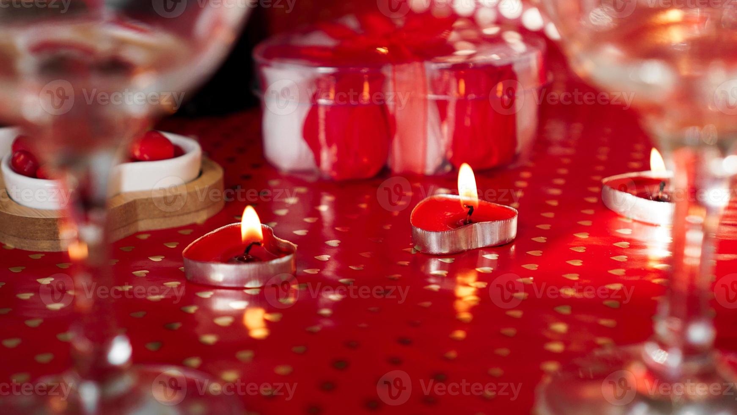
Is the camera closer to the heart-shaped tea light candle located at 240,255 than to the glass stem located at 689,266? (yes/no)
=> no
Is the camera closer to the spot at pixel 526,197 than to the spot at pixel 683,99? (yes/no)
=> no
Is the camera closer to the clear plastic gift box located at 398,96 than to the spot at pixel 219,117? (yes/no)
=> yes
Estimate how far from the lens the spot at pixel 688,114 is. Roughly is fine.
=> 312 millimeters
